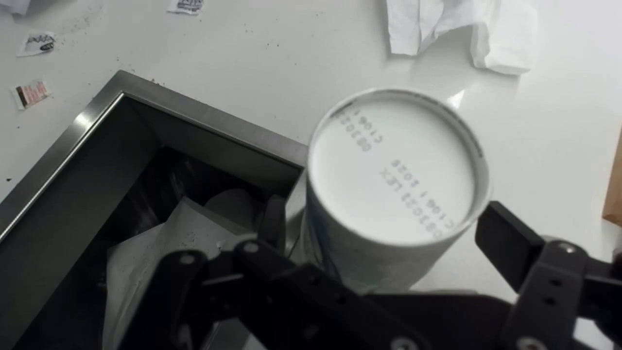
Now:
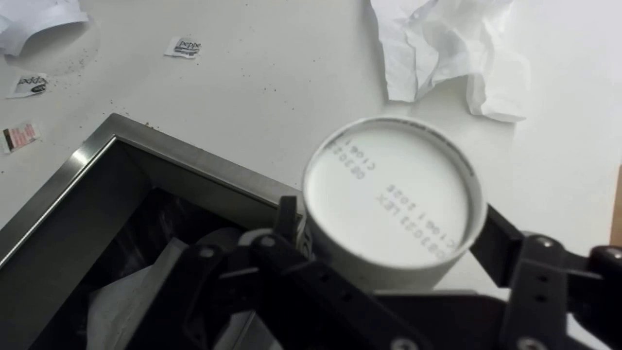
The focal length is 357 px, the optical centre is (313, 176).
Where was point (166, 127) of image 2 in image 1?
[171, 83]
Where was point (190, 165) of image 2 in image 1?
[196, 119]
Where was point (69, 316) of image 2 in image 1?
[89, 269]
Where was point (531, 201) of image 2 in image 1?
[531, 152]
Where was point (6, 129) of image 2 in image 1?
[18, 87]
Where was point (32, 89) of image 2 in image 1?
[40, 47]
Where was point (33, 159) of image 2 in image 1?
[46, 115]
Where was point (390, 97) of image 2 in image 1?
[393, 50]
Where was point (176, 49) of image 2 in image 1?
[179, 6]
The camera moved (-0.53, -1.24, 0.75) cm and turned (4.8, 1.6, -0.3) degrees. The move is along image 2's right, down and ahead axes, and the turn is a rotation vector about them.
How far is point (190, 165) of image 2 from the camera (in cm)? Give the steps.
Match in image 1: (196, 119)
Lens distortion: small
Without the rotation = (196, 119) rotated by (-4.8, -1.6, 0.3) degrees = (186, 148)
Disparity in y = 148 − 165 = -17 px
Pixels from centre = 148 − 176 = -28 px
Depth = (focal length × move down − pixels from centre × move ahead) / disparity = (357 × (-1.24) − (-28) × 0.75) / (-17) = (-442.68 − (-21)) / (-17) = -421.68 / (-17) = 24.8 cm
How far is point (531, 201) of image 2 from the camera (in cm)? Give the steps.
Match in image 1: (531, 152)
Lens distortion: small
Without the rotation = (531, 152) rotated by (-4.8, -1.6, 0.3) degrees = (517, 183)
Disparity in y = 183 − 201 = -18 px
Pixels from centre = 183 − 176 = 7 px
Depth = (focal length × move down − pixels from centre × move ahead) / disparity = (357 × (-1.24) − 7 × 0.75) / (-18) = (-442.68 − 5.25) / (-18) = -447.93 / (-18) = 24.9 cm
